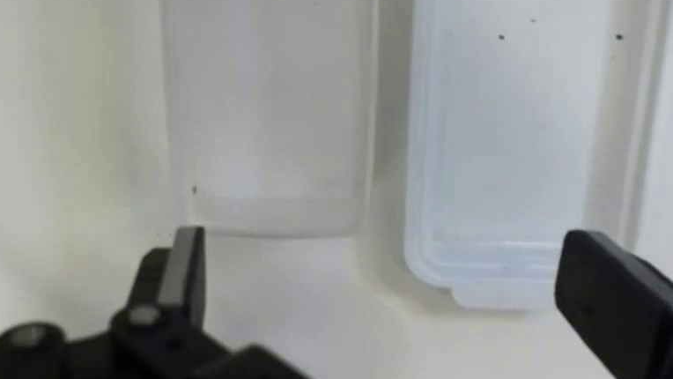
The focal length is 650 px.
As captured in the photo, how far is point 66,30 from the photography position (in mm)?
297

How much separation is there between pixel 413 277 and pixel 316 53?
4.85 inches

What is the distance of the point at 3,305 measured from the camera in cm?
34.7

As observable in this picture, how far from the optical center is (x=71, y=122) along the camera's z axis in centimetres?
31.2

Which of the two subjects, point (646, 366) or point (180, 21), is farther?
point (180, 21)

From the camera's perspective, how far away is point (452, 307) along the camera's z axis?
0.339 metres

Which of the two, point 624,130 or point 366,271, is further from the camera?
point 366,271

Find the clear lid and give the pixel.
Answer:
[271,53]

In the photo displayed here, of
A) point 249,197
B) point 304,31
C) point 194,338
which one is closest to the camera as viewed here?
point 194,338

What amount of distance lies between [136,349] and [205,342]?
1.1cm

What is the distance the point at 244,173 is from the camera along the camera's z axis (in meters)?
0.318

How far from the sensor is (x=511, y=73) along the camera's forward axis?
0.953ft

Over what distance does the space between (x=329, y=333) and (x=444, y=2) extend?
17.6 cm

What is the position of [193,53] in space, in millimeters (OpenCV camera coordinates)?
(-68, -65, 299)

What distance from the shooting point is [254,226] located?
1.071ft

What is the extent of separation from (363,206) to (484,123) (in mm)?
69

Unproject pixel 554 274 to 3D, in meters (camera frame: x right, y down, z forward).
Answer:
(0.101, 0.040, 0.318)

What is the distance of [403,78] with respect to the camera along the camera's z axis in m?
0.302
